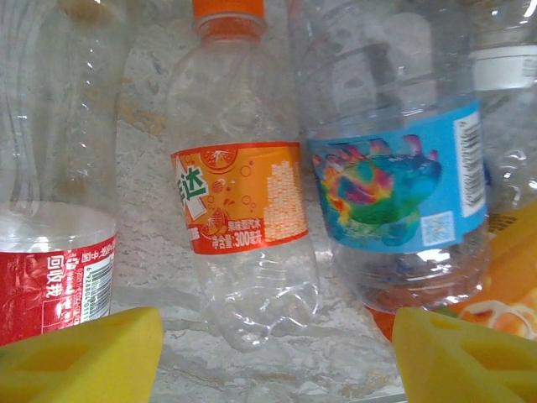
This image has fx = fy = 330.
Do we move right or left to line up with the orange-label bottle @ (243, 201)? -> left
How far must you still advance to be level with the orange-label bottle @ (243, 201) (mm)? -> 44 millimeters
